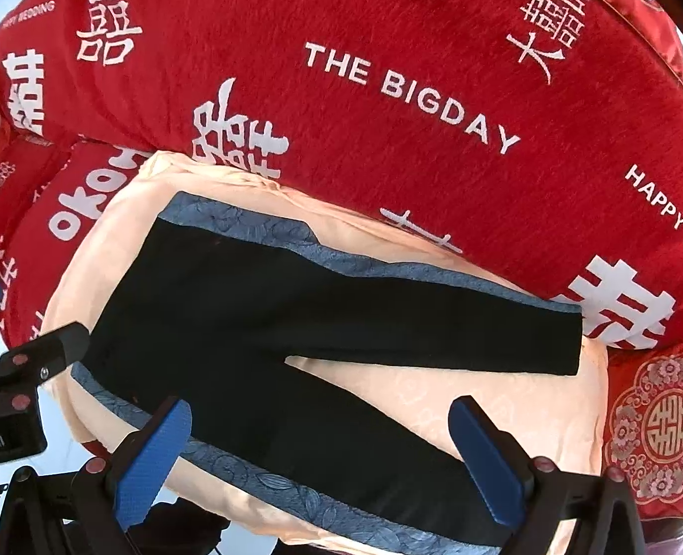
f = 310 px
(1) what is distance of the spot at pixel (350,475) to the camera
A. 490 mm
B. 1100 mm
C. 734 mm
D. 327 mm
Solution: D
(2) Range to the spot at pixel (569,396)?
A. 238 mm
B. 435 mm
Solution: B
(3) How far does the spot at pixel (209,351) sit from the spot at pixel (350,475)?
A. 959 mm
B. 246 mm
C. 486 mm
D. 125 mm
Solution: B
